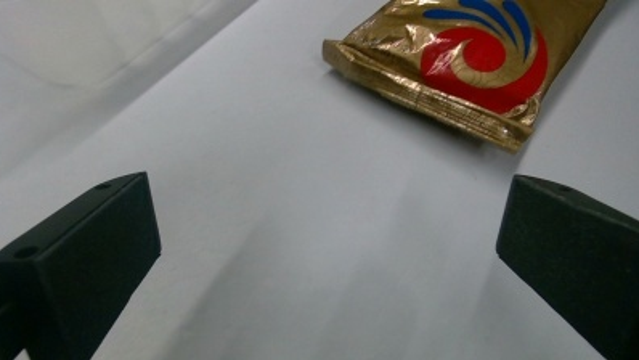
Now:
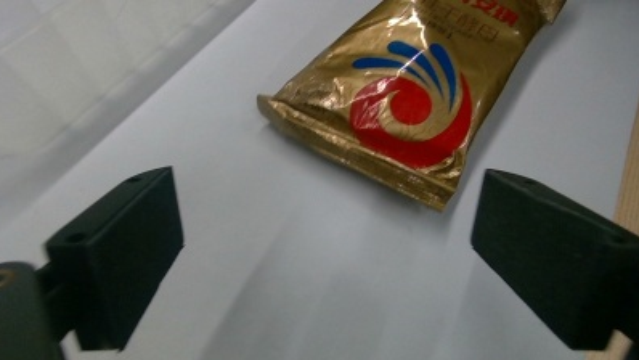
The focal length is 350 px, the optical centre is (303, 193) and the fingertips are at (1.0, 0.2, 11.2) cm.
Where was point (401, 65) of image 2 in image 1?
[474, 17]
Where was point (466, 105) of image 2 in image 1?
[541, 56]
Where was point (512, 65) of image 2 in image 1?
[591, 20]
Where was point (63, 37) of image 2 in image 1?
out of view
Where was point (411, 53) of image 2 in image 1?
[484, 7]
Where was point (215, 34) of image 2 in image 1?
out of view
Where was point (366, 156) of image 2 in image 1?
[437, 99]
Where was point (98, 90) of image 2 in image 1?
[157, 31]
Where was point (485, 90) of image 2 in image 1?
[562, 43]
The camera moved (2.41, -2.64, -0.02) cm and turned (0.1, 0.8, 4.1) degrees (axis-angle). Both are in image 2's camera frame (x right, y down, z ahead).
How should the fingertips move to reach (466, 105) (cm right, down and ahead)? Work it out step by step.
Match in image 1: (541, 56)
Lens distortion: small
Without the rotation = (541, 56) rotated by (-0.1, -0.8, -4.1) degrees = (524, 42)
Shift in y = 42 - 105 = -63 px
Pixels from centre = 42 - 193 = -151 px
Depth = (focal length · move down - pixels from centre · move ahead) / shift = (350 · (-2.64) - (-151) · (-0.02)) / (-63) = (-924 - 3.02) / (-63) = -927.02 / (-63) = 14.7 cm
Right of the camera = (x - centre x) · depth / focal length = (466 - 303) · 14.7 / 350 = 6.8 cm
Down from the camera = (y - centre y) · depth / focal length = (105 - 193) · 14.7 / 350 = -3.7 cm
Offset = (right, down, depth) - fingertips = (6.8, -3.7, 14.7) - (1.0, 0.2, 11.2) = (5.8, -3.9, 3.5) cm
Would the fingertips close on that exact spot? no
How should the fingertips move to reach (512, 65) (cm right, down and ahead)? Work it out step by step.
Match in image 1: (591, 20)
Lens distortion: small
Without the rotation = (591, 20) rotated by (-0.1, -0.8, -4.1) degrees = (570, 3)
Shift in y = 3 - 65 = -62 px
Pixels from centre = 3 - 193 = -190 px
Depth = (focal length · move down - pixels from centre · move ahead) / shift = (350 · (-2.64) - (-190) · (-0.02)) / (-62) = (-924 - 3.8) / (-62) = -927.8 / (-62) = 15.0 cm
Right of the camera ≈ 9.1 cm
Down from the camera ≈ -5.6 cm
Offset = (right, down, depth) - fingertips = (9.1, -5.6, 15.0) - (1.0, 0.2, 11.2) = (8.1, -5.8, 3.8) cm
Would the fingertips close on that exact spot? no
